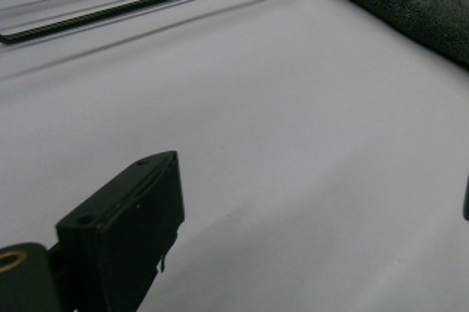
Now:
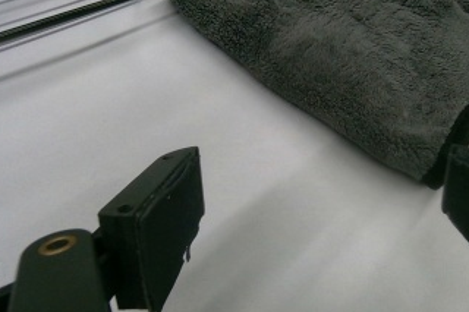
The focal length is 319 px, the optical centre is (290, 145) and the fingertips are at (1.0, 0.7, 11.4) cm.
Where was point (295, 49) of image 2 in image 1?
[432, 1]
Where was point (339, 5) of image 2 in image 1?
out of view
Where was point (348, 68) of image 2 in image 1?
out of view
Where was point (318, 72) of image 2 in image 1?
[454, 16]
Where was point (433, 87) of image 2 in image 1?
out of view
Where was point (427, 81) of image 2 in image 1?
out of view
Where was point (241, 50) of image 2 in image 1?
[388, 2]
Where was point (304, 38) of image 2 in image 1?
out of view
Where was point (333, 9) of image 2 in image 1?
out of view
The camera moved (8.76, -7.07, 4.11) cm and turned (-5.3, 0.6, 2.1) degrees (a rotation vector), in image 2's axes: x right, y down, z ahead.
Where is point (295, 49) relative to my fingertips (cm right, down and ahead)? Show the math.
In image 1: (432, 1)
Lens distortion: small
Without the rotation = (432, 1) rotated by (5.3, -0.6, -2.1) degrees = (429, -41)
Parallax in x = 429 - 295 = 134 px
Pixels from centre = 429 - 290 = 139 px
Depth = (focal length * move right - pixels from centre * move ahead) / parallax = (319 * 8.76 - 139 * 4.11) / 134 = (2794.44 - 571.29) / 134 = 2223.15 / 134 = 16.6 cm
Right of the camera = (x - centre x) * depth / focal length = (295 - 290) * 16.6 / 319 = 0.3 cm
Down from the camera = (y - centre y) * depth / focal length = (49 - 145) * 16.6 / 319 = -5.0 cm
Offset = (right, down, depth) - fingertips = (0.3, -5.0, 16.6) - (1.0, 0.7, 11.4) = (-0.7, -5.7, 5.2) cm
If I closed now, would that point be between the fingertips? no
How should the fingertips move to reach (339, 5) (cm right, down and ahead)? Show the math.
In image 1: out of view, so can't triangulate
Depth by eye ≈ 18.9 cm
Right of the camera = (x - centre x) * depth / focal length = (339 - 290) * 18.9 / 319 = 2.9 cm
Down from the camera = (y - centre y) * depth / focal length = (5 - 145) * 18.9 / 319 = -8.3 cm
Offset = (right, down, depth) - fingertips = (2.9, -8.3, 18.9) - (1.0, 0.7, 11.4) = (1.9, -9.0, 7.5) cm
If I closed now, would that point be between the fingertips? no
